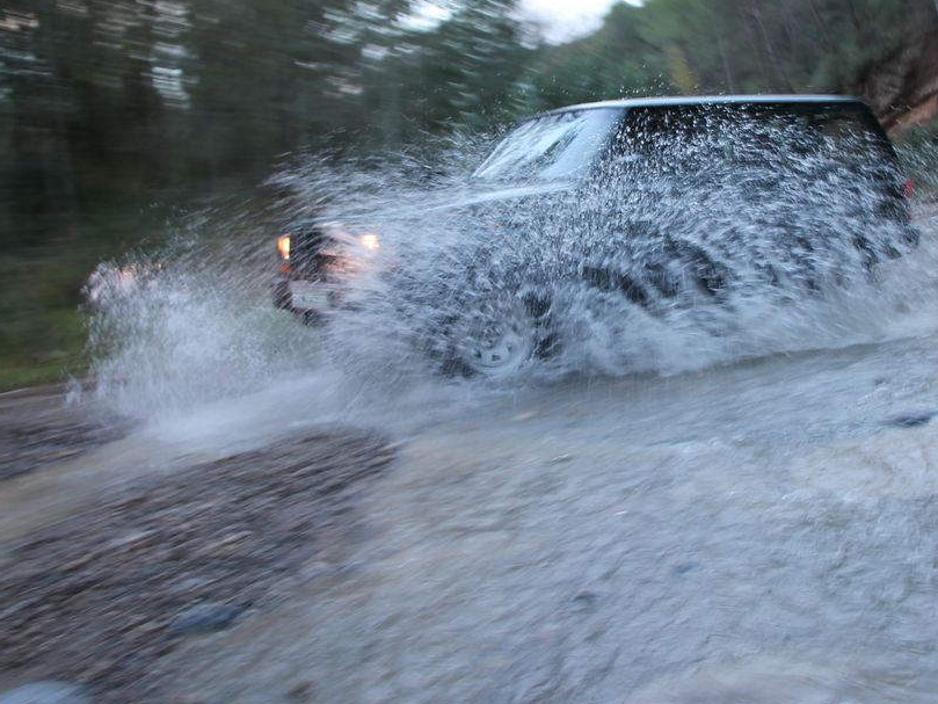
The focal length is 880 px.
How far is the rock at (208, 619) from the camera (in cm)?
223.4
